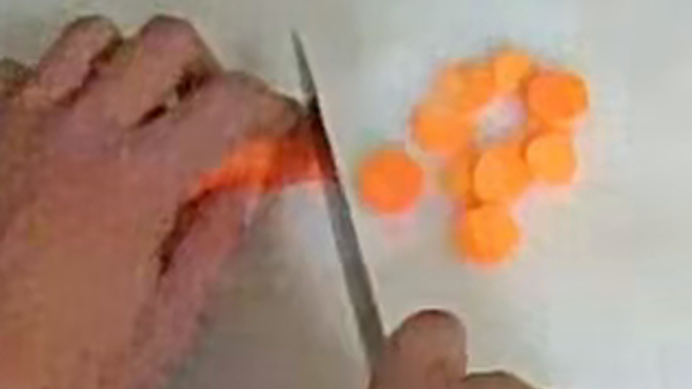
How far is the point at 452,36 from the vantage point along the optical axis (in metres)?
0.579

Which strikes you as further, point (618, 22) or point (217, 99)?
point (618, 22)

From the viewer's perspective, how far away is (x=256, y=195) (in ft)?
1.791

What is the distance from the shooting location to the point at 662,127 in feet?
1.851

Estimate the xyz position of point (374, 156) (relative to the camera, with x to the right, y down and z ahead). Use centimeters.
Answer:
(0.9, -1.3, 56.5)

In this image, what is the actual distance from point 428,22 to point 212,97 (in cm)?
9.9

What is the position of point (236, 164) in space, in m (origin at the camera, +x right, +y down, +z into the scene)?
(-0.035, -0.010, 0.544)

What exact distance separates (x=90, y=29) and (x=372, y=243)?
0.114 meters

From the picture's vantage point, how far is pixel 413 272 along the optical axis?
552mm

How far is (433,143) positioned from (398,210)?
0.089 feet

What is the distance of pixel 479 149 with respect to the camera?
56.6 centimetres

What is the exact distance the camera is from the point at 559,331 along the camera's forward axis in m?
0.550

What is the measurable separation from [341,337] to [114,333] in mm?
90

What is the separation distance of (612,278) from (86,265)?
177mm

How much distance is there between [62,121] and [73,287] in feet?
0.170

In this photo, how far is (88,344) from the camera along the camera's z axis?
1.580 ft

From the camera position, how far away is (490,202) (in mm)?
561

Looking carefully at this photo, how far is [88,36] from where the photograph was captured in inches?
20.78

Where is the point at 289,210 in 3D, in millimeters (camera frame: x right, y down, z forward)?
(-18, 5, 548)
